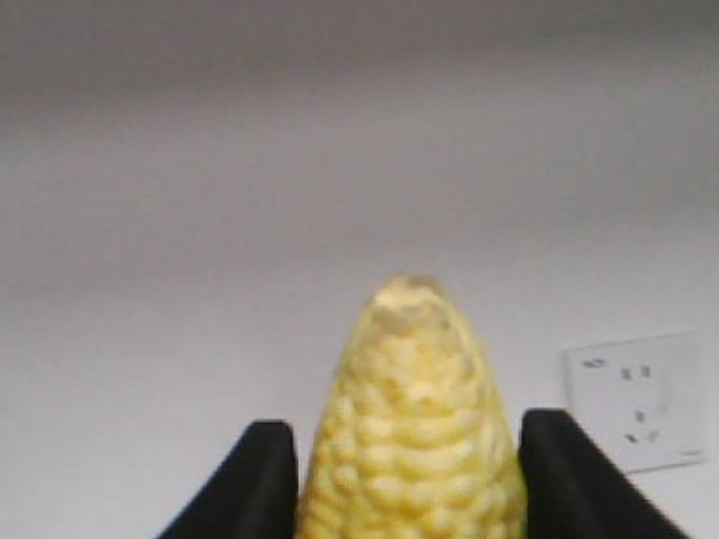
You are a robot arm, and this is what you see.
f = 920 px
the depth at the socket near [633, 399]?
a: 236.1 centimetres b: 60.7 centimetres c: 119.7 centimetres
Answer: b
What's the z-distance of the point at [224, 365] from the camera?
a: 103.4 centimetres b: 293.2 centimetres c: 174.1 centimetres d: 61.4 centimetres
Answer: d
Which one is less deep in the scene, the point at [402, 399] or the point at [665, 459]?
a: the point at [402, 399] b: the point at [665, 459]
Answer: a
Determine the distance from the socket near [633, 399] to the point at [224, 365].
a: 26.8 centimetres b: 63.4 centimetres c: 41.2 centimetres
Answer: a
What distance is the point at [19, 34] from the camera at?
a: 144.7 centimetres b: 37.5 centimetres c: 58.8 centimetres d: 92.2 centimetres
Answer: c
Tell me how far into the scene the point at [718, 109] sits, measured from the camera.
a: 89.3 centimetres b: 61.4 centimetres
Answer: b
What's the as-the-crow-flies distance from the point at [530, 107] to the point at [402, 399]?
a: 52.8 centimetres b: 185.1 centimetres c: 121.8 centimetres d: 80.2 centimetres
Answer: a
